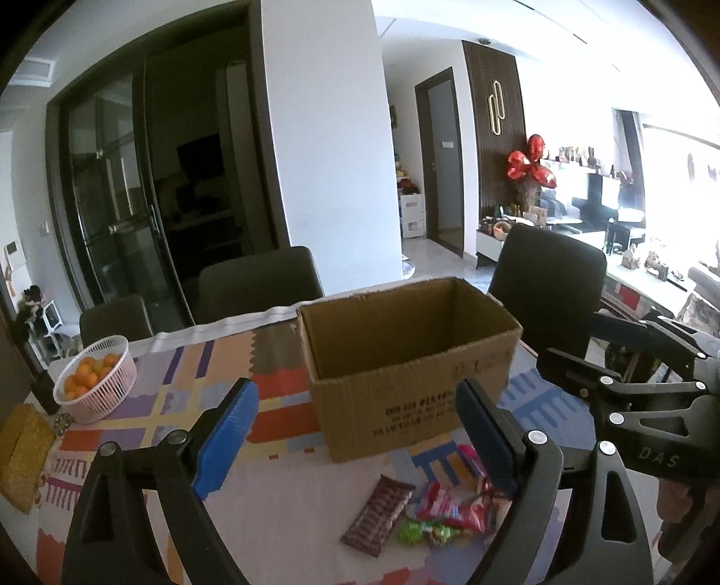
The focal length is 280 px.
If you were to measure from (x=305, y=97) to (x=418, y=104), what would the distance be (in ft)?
8.273

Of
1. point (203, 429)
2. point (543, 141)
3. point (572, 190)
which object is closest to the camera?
point (203, 429)

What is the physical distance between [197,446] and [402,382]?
0.678ft

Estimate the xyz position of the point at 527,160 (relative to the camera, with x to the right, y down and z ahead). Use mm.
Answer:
(1625, -1387, 1999)

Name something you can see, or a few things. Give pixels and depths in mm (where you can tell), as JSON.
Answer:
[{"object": "open cardboard box", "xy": [405, 360]}, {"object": "patterned table mat", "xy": [189, 396], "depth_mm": 424}]

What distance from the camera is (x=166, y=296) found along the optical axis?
56.69 inches

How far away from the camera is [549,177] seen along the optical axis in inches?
74.56

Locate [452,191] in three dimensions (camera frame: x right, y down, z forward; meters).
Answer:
(1.193, -1.431, 3.088)

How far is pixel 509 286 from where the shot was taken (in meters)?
0.790

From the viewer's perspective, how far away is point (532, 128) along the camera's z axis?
1973 mm

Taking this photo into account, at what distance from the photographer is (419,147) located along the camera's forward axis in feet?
10.175

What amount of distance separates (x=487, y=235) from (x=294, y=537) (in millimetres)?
2521

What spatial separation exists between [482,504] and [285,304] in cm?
70.3

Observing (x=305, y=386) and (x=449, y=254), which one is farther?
(x=449, y=254)

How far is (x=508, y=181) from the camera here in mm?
2222

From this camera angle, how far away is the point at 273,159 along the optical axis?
1.154 metres

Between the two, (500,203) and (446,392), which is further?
(500,203)

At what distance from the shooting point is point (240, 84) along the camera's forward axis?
1.028 meters
